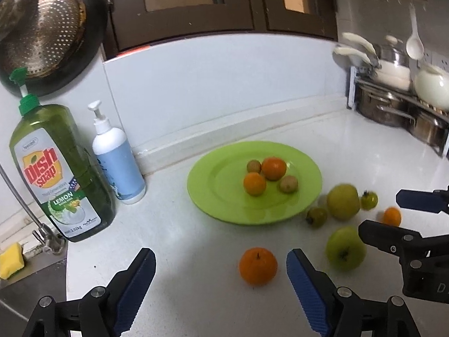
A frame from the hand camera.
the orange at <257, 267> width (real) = 0.039 m.
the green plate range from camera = 0.337 m.
